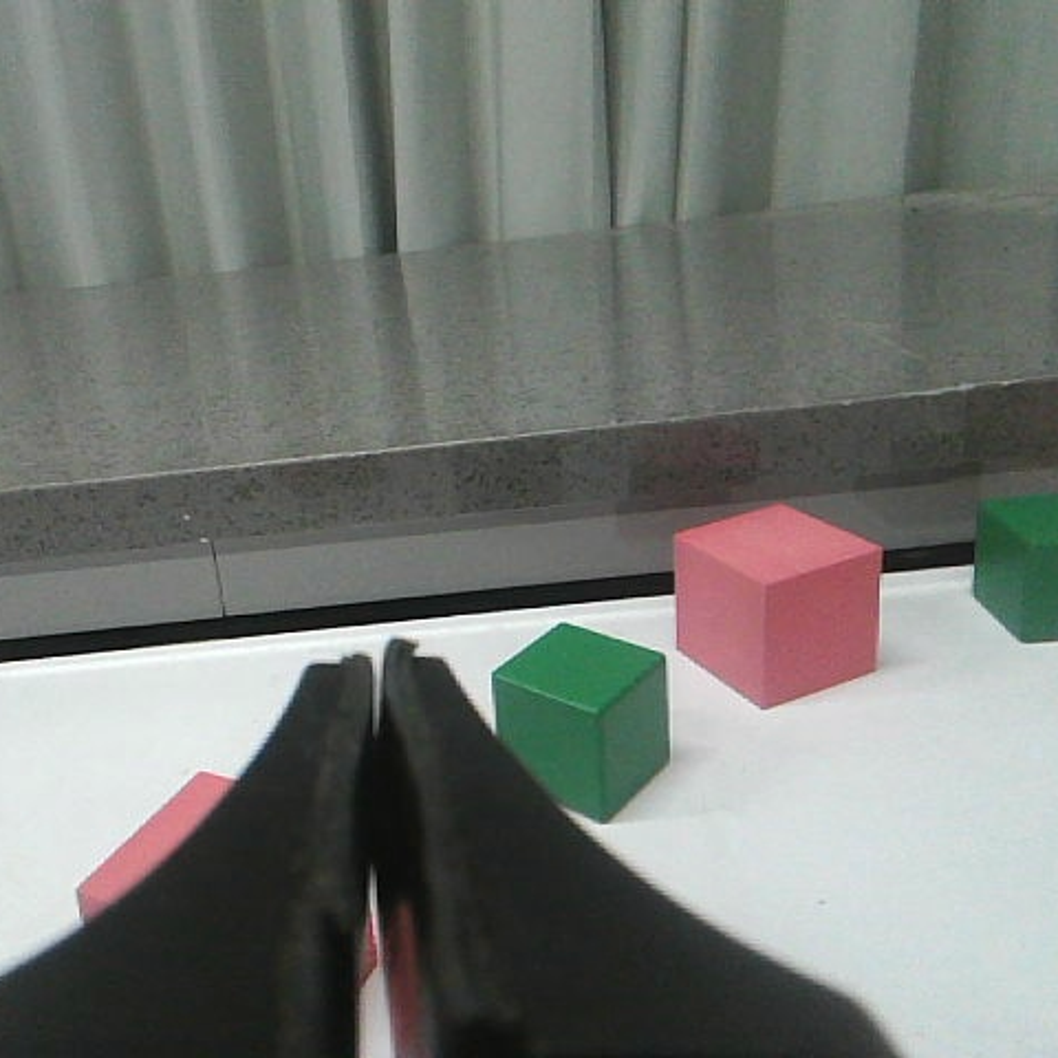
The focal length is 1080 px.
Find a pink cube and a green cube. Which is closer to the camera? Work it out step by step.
Pink cube: pixel (776, 585), depth ≈ 43.9 cm
Green cube: pixel (580, 695), depth ≈ 39.8 cm
Depths: 39.8 < 43.9
Closer to the camera: green cube
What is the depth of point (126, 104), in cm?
114.5
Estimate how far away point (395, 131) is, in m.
1.11
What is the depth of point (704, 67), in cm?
108.3
